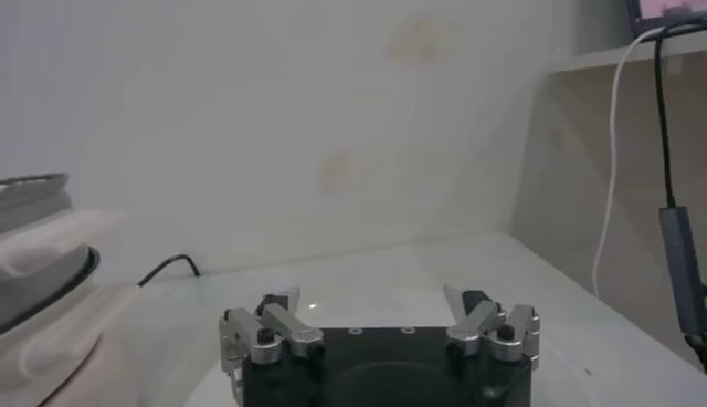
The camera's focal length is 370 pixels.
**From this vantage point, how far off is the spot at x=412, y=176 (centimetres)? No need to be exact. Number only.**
58

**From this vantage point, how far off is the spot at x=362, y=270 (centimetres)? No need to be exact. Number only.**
53

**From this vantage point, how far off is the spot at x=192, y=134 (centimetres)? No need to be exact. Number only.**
52

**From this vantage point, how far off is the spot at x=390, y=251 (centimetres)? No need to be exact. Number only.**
58

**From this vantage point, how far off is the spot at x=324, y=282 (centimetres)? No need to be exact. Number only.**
51

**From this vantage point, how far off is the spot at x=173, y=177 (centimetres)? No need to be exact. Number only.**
54

